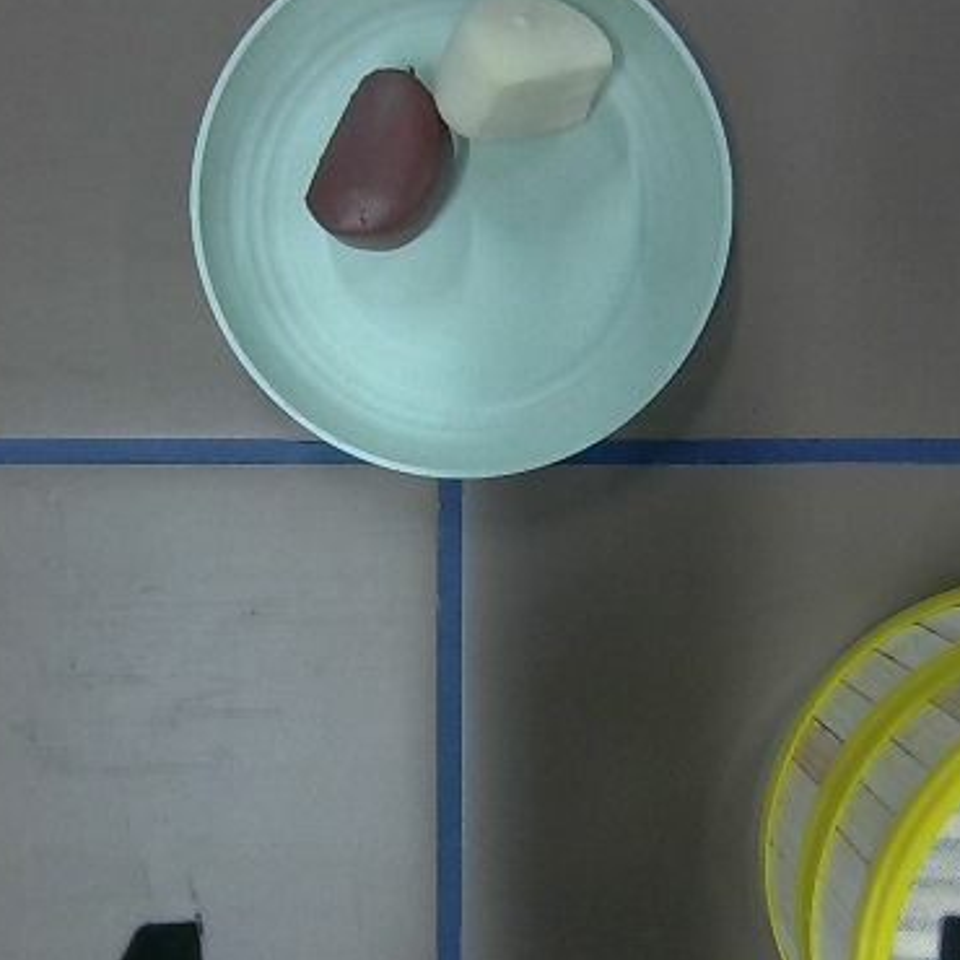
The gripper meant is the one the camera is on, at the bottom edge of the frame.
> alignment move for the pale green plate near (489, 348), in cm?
left 0.5cm and up 8.9cm
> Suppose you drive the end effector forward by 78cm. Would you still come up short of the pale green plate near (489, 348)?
nope
